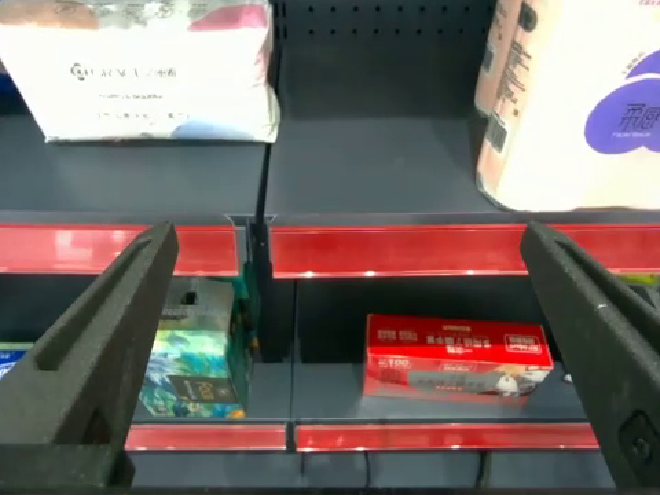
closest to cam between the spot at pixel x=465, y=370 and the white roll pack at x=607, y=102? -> the white roll pack at x=607, y=102
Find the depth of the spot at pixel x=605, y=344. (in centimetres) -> 9.2 cm
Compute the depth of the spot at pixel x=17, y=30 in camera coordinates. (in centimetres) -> 31.7 cm
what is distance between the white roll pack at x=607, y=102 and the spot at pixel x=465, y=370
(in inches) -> 16.0 in
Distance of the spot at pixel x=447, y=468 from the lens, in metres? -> 0.944 m
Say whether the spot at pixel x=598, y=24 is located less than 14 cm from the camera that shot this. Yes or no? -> no
